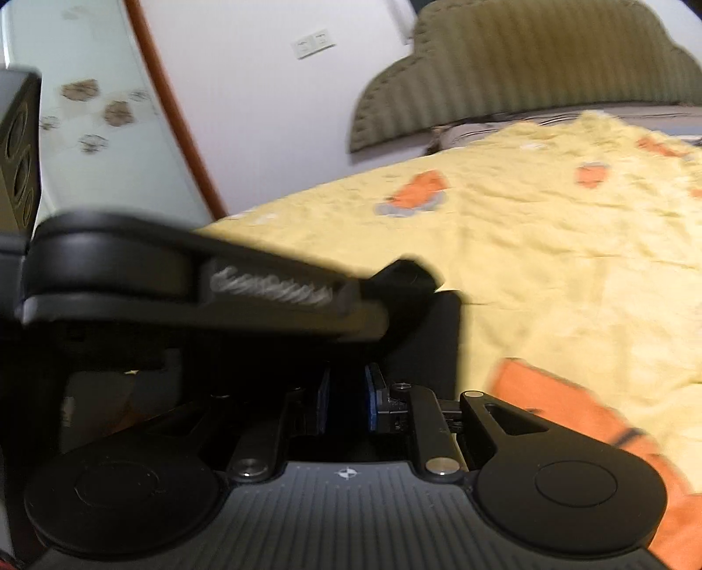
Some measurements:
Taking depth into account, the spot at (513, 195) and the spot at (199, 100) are 150.7cm apart.
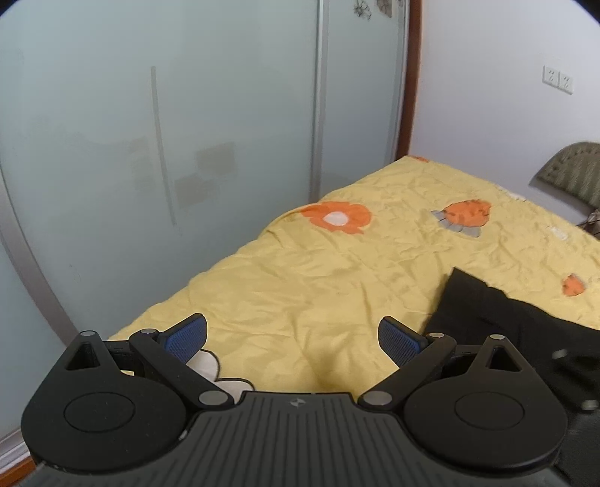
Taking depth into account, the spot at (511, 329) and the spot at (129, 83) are 60.8cm apart.
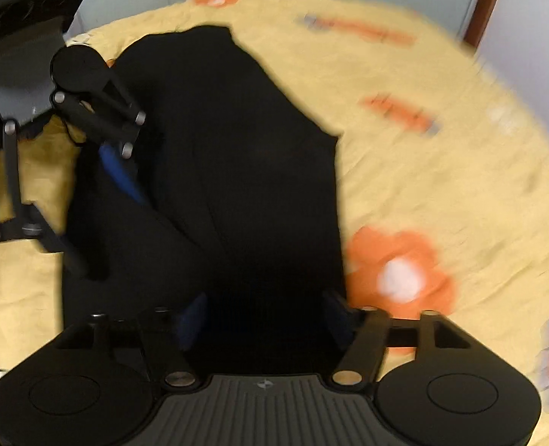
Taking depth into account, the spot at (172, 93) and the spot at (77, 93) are 10.8cm apart.
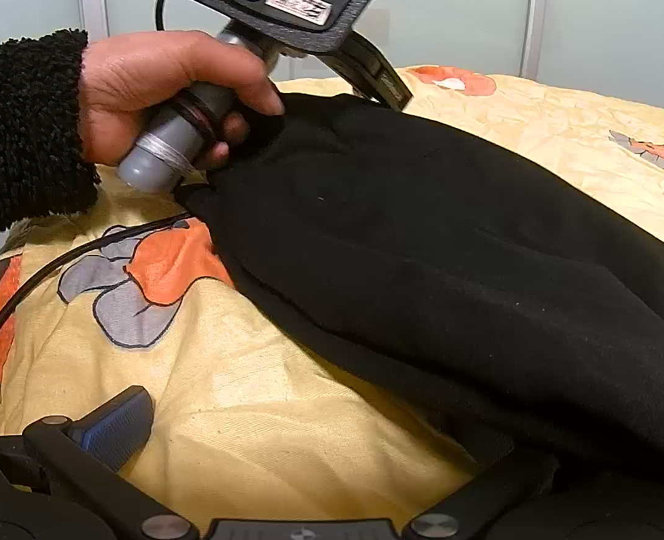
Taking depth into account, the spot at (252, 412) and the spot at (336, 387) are 2.5cm apart.
